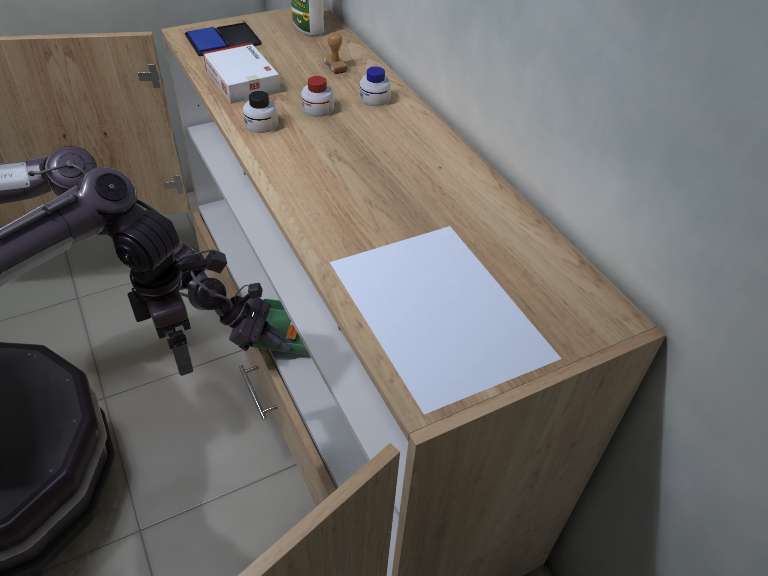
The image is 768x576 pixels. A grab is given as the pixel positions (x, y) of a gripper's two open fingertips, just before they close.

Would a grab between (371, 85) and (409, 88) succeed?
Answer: No

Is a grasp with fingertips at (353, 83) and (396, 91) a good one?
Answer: Yes

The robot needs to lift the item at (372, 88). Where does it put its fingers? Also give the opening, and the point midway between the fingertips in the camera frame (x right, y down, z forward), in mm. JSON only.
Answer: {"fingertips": [[356, 85], [394, 88]], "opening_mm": 75, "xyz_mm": [-17, -397, 1307]}

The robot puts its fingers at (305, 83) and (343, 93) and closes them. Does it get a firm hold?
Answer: No

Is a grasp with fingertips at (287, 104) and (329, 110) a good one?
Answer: No

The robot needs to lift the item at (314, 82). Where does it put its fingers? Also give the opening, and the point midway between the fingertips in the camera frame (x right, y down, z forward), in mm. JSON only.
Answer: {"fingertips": [[294, 97], [339, 96]], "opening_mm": 86, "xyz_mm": [-128, -367, 1271]}

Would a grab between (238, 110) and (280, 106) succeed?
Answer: Yes

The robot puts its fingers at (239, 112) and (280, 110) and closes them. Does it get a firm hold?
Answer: Yes

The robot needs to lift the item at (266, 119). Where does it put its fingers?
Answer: [[238, 110], [282, 115]]

